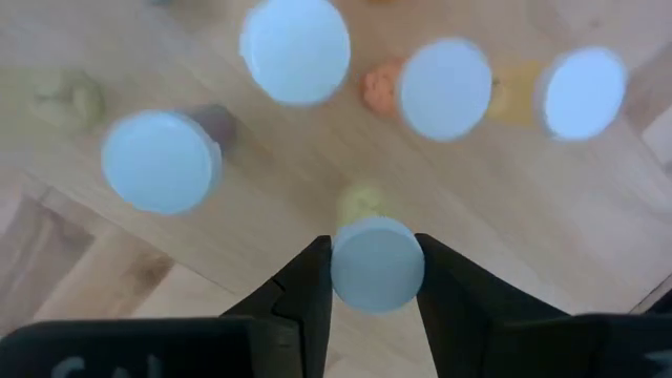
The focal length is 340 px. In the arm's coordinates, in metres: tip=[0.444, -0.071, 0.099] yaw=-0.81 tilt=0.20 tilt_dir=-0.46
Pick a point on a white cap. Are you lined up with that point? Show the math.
White cap: pixel (375, 261)
Spot straight below the gripper: (370, 251)
Gap right in the image: about -0.004 m
Gap up in the image: about 0.006 m (measured in the arm's xy plane; from this camera angle, the point appears below the landing spot)
Image right, in the arm's axes = (cos(yaw), sin(yaw)) = (cos(-0.81), sin(-0.81)) = (0.689, -0.724)
Image up, in the arm's axes = (-sin(yaw), cos(yaw)) = (0.724, 0.689)
Move = gap right * image right + gap up * image up = -0.004 * (0.689, -0.724) + 0.006 * (0.724, 0.689) = (0.002, 0.007) m
Goal = tip + move = (0.444, -0.071) + (0.002, 0.007) = (0.446, -0.064) m
Distance to move = sqrt(0.002^2 + 0.007^2) = 0.007 m
Lined up (within 0.02 m)? 0.007 < 0.02, so yes
